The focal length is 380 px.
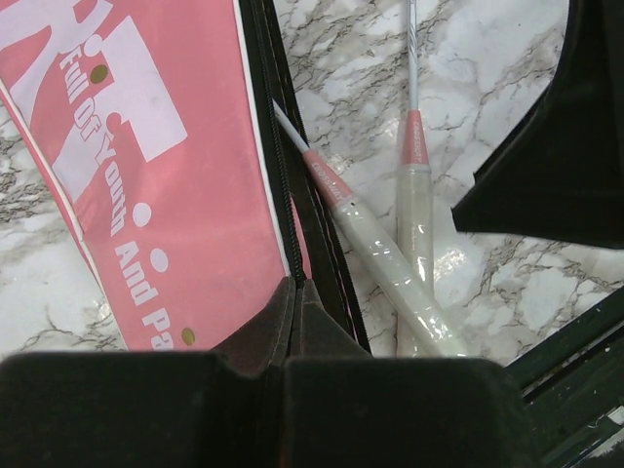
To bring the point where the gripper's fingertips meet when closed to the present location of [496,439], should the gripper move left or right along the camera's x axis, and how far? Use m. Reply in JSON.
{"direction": "right", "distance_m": 0.021}

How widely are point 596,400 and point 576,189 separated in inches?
10.18

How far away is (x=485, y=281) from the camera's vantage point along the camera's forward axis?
12.16 inches

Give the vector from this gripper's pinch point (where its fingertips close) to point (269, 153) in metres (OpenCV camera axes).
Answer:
(-0.015, -0.059, 0.032)

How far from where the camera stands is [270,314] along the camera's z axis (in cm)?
10.6

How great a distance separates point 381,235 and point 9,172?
0.888ft

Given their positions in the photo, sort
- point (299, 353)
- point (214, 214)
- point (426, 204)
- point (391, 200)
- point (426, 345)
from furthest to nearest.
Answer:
point (391, 200) > point (426, 204) > point (426, 345) > point (214, 214) > point (299, 353)

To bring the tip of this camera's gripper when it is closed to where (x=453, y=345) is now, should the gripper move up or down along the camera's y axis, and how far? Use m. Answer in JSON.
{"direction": "down", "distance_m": 0.053}

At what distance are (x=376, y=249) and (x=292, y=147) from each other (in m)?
0.09

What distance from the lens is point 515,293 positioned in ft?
1.02

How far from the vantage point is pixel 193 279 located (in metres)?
0.21

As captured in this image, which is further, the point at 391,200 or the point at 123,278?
the point at 391,200

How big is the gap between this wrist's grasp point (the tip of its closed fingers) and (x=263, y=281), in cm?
4.0

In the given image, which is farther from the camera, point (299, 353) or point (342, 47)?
point (342, 47)

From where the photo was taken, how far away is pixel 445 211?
1.009ft

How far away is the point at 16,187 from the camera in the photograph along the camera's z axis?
0.895 feet

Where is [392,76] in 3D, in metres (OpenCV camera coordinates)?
(0.063, -0.131, 0.307)

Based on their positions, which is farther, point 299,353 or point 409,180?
point 409,180

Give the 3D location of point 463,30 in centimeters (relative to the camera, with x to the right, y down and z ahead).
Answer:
(12.4, -17.4, 31.6)

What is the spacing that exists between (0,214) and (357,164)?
0.26m

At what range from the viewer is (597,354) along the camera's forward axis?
0.32 m

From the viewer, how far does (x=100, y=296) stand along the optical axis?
276 millimetres

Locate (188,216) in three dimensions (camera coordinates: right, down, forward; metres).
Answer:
(-0.069, -0.012, 0.210)

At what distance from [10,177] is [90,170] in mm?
70

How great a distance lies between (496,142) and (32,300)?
377mm

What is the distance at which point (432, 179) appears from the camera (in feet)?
1.01

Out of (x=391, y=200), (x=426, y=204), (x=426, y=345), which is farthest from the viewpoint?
(x=391, y=200)
